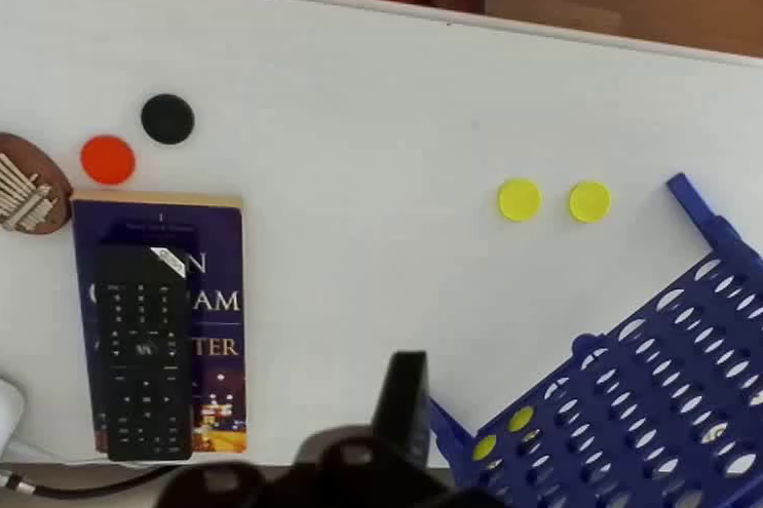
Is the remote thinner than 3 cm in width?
no
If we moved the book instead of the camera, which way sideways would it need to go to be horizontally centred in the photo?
right
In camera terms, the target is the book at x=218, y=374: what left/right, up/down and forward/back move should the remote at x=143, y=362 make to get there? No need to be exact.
right by 4 cm; down by 1 cm; forward by 4 cm
